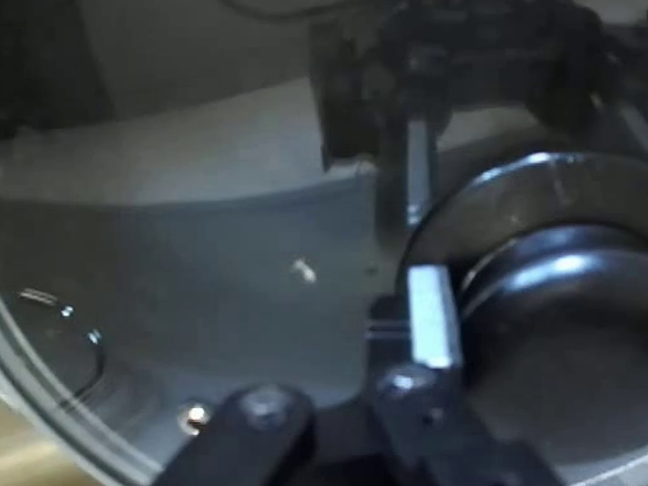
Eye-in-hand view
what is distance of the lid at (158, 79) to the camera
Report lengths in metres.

About 0.187 m.

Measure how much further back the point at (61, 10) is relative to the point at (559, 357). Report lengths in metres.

0.025 m more distance.

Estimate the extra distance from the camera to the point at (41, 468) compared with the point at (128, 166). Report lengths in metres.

Estimated 0.461 m.

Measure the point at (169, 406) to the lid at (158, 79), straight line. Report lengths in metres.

About 0.081 m.

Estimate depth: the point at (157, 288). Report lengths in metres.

It's 0.214 m away.

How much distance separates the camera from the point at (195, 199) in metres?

Estimated at 0.201 m.

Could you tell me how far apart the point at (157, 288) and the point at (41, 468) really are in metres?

It comes to 0.493 m.

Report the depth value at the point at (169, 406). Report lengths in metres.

About 0.227 m.

